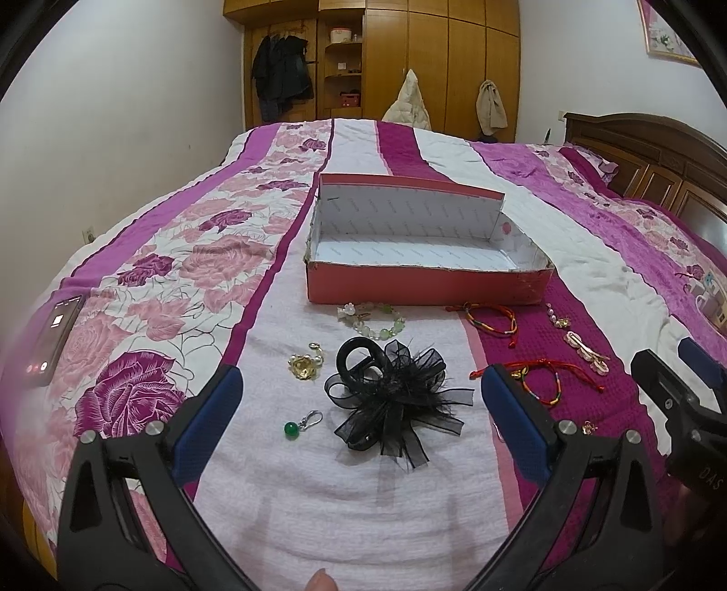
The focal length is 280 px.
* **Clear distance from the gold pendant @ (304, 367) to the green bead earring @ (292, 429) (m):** 0.03
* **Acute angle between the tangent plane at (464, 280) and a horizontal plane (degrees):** 88
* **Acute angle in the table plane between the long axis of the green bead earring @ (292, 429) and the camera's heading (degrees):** 44
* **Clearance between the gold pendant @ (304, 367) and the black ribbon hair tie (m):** 0.01
